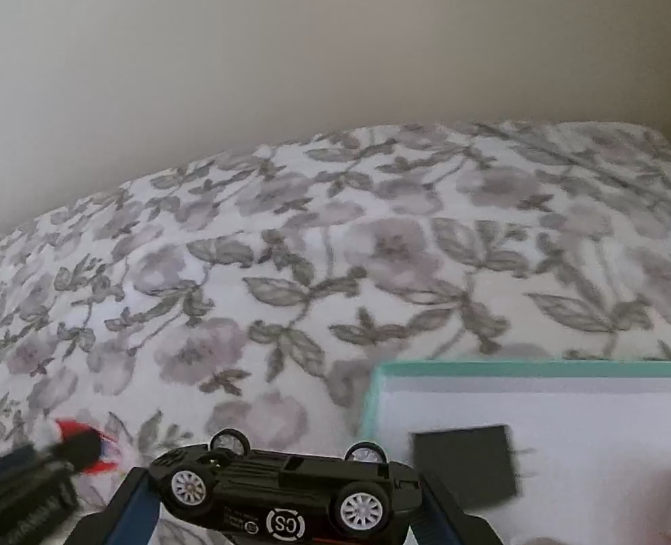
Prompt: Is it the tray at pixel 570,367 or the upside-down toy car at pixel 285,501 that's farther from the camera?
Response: the tray

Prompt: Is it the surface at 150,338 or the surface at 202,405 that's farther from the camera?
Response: the surface at 150,338

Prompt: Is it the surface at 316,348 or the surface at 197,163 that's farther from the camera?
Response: the surface at 197,163

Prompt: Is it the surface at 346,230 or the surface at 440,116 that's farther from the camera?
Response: the surface at 440,116

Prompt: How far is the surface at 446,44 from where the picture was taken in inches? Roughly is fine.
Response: 16 inches

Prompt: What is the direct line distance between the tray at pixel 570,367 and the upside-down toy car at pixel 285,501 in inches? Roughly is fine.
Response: 7 inches

